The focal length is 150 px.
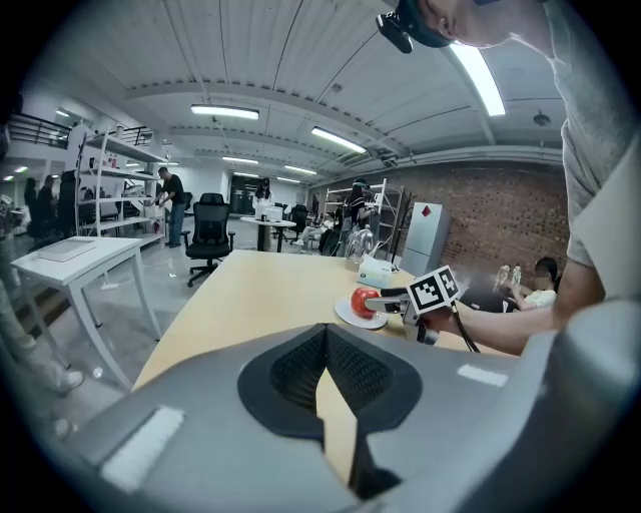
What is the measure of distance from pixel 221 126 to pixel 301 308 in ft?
13.41

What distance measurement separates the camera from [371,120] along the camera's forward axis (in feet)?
6.89

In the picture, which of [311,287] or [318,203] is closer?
[311,287]

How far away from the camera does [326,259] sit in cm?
86.4

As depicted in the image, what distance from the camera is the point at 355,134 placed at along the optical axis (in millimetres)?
2679

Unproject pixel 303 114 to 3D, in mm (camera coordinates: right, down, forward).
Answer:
(-330, -2473, 2144)

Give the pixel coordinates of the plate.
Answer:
(352, 317)

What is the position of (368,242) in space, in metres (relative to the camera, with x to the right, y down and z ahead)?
(0.229, -0.048, 0.740)

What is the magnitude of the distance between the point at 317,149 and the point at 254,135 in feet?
5.66

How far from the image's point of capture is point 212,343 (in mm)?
221

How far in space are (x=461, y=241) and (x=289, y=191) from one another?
518.9cm

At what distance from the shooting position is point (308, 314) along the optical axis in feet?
1.23

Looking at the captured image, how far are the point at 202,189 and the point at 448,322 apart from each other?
6628 mm

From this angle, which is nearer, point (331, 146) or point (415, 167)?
point (415, 167)

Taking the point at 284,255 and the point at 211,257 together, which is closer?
the point at 284,255

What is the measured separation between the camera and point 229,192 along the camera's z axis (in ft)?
15.81

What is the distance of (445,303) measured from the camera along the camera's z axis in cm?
21.5

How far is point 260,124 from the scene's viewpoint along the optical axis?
2.60m
